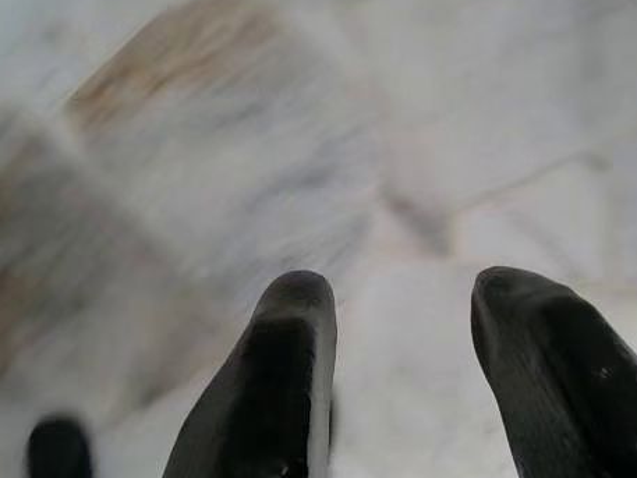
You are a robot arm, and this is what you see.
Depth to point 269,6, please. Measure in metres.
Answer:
0.825 metres
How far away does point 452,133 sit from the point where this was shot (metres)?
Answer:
0.779 metres
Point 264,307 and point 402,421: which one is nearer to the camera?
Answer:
Point 264,307
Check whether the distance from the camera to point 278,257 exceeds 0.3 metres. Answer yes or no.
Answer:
Yes
